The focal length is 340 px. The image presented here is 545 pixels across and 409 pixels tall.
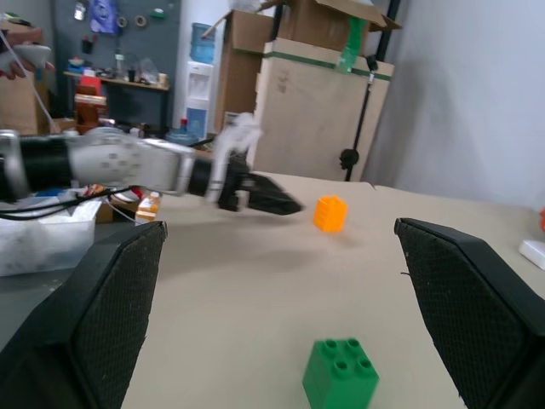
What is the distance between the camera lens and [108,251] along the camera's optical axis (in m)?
0.073

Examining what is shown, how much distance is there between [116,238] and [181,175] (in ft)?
1.001

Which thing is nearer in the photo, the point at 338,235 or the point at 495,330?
the point at 495,330

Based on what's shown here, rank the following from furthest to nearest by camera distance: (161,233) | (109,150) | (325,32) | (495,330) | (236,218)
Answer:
1. (325,32)
2. (236,218)
3. (109,150)
4. (161,233)
5. (495,330)

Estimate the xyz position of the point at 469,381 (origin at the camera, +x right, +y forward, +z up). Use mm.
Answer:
(42, 70, -38)

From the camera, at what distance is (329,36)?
108.9cm

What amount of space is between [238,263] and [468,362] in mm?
286

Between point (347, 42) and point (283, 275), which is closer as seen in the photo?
point (283, 275)

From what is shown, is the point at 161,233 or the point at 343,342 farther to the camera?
the point at 343,342

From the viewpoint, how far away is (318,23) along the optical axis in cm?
105.9

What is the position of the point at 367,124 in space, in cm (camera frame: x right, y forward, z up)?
(37.5, 127.8, 29.4)

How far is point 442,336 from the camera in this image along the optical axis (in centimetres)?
7.9

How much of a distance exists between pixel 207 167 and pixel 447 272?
1.089ft

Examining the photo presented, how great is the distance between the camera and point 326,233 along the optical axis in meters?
0.446

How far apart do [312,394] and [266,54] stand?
1.099m

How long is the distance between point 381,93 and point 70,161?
3.815 ft

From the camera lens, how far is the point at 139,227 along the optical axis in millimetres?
90

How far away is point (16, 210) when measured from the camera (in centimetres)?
33.7

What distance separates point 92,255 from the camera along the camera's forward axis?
7.2 cm

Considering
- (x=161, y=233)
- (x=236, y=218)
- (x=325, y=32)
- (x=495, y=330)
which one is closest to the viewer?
(x=495, y=330)

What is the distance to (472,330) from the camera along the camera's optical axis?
6.9cm

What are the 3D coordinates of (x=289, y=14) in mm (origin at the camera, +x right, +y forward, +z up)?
(66, 1090, 612)
